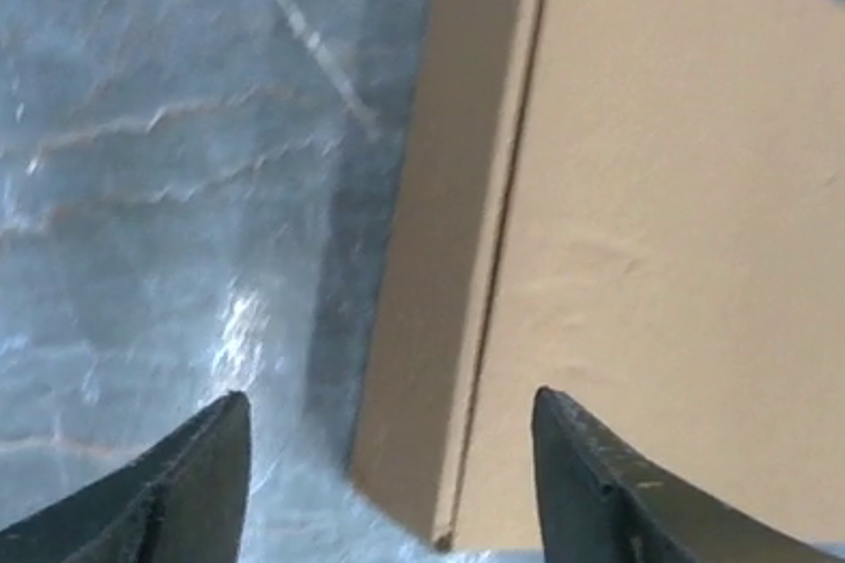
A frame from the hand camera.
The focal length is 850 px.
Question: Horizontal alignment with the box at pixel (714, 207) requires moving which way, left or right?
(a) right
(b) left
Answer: (a)

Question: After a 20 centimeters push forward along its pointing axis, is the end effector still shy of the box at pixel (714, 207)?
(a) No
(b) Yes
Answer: (a)

